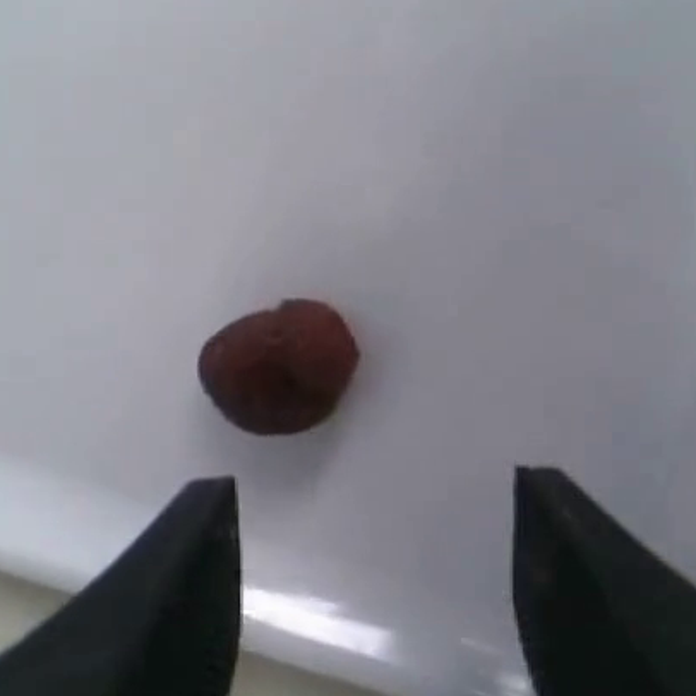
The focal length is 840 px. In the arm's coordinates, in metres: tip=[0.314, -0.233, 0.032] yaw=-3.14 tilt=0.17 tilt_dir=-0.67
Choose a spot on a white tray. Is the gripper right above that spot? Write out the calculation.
White tray: at (588, 196)
Going straight down, the gripper lands at: (402, 418)
Gap right in the image: about 0.032 m
Gap up in the image: about 0.043 m
Image right, in the arm's axes = (cos(yaw), sin(yaw)) = (cos(-3.14), sin(-3.14)) = (-1.000, -0.002)
Image up, in the arm's axes = (-sin(yaw), cos(yaw)) = (0.002, -1.000)
Move = gap right * image right + gap up * image up = 0.032 * (-1.000, -0.002) + 0.043 * (0.002, -1.000) = (-0.032, -0.043) m
Goal = tip + move = (0.314, -0.233) + (-0.032, -0.043) = (0.282, -0.276) m
Length of the move = sqrt((-0.032)^2 + (-0.043)^2) = 0.054 m
Lined up (within 0.02 m)? 0.054 >= 0.02, so no
